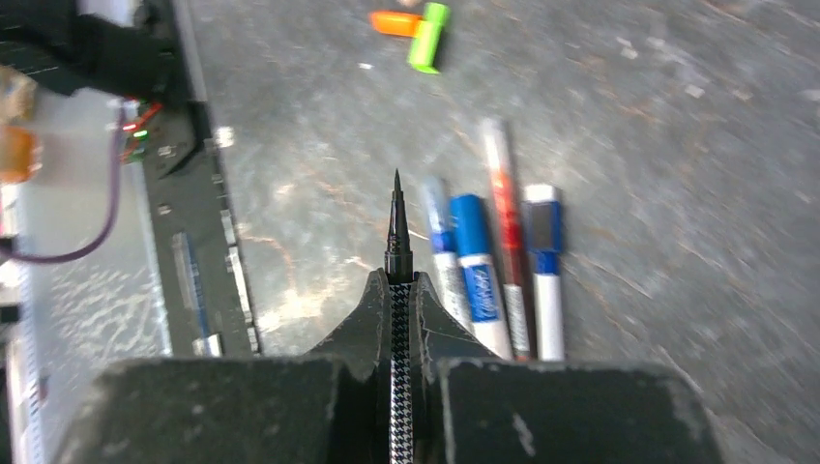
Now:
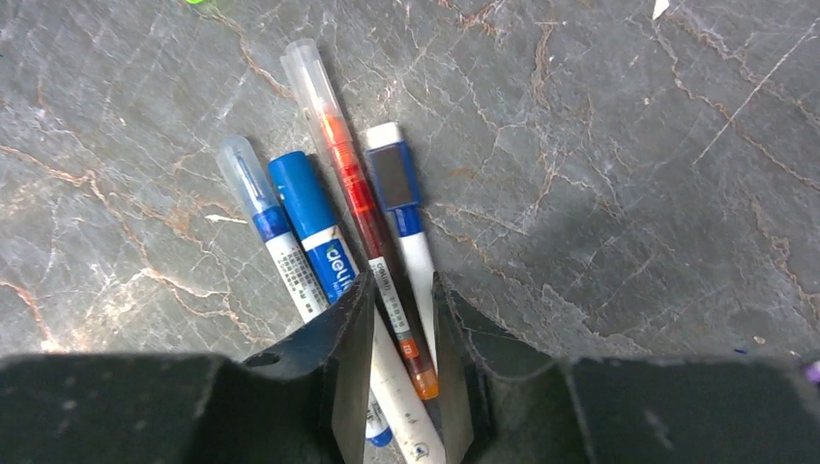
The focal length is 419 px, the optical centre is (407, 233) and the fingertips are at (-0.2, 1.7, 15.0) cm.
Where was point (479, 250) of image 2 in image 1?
[602, 300]
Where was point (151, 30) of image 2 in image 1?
[398, 100]
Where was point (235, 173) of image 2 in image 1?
[426, 203]
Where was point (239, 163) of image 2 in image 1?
[430, 196]
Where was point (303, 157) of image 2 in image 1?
[476, 199]
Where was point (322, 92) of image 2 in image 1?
[498, 154]
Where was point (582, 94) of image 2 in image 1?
[731, 183]
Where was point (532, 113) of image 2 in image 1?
[674, 193]
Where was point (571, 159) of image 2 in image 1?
[708, 240]
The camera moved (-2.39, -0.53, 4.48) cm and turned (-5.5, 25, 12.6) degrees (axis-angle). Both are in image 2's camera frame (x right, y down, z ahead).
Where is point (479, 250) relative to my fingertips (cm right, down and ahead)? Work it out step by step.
Match in image 1: (602, 300)
Lens distortion: small
Without the rotation = (602, 300) rotated by (5.5, -25, -12.6) degrees = (412, 234)
Shift in x = 412 − 479 = -67 px
Pixels from centre = 412 − 407 = 5 px
Depth = (focal length × move right − pixels from centre × move ahead) / shift = (419 × (-2.39) − 5 × 4.48) / (-67) = (-1001.41 − 22.4) / (-67) = -1023.81 / (-67) = 15.3 cm
Right of the camera = (x − centre x) × depth / focal length = (479 − 407) × 15.3 / 419 = 2.6 cm
Down from the camera = (y − centre y) × depth / focal length = (250 − 233) × 15.3 / 419 = 0.6 cm
From the fingertips = (right, down, depth) − fingertips = (2.6, 0.6, 15.3) − (-0.2, 1.7, 15.0) = (2.8, -1.1, 0.3) cm
If I closed now, would that point be between the fingertips? maybe
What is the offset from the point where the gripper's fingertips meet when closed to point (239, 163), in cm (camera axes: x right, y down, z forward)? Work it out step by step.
Match in image 1: (430, 196)
Lens distortion: small, but the shift is too small to rely on once the turn is undone
Depth ≈ 16.0 cm
Right of the camera = (x − centre x) × depth / focal length = (239 − 407) × 16.0 / 419 = -6.4 cm
Down from the camera = (y − centre y) × depth / focal length = (163 − 233) × 16.0 / 419 = -2.7 cm
From the fingertips = (right, down, depth) − fingertips = (-6.4, -2.7, 16.0) − (-0.2, 1.7, 15.0) = (-6.2, -4.4, 1.0) cm
If I closed now, would that point be between the fingertips? no
